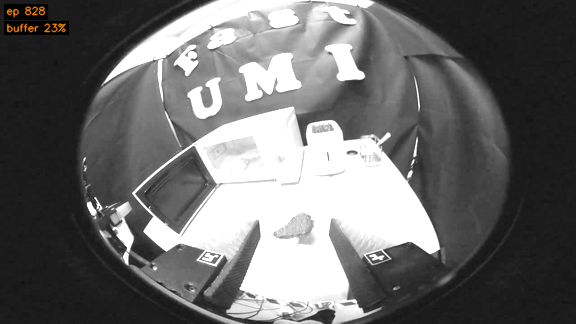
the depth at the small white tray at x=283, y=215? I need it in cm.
38.0
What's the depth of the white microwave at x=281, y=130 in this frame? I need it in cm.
40.3
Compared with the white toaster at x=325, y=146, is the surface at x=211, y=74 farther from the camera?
Yes.
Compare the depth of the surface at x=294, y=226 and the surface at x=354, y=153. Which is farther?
surface at x=354, y=153
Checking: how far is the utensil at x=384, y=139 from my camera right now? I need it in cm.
39.5
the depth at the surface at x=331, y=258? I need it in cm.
23.9
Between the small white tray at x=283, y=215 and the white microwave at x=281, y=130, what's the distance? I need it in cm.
27.5
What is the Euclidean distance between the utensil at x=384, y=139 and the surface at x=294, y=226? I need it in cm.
40.9
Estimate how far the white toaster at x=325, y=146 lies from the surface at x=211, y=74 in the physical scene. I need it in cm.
96.0
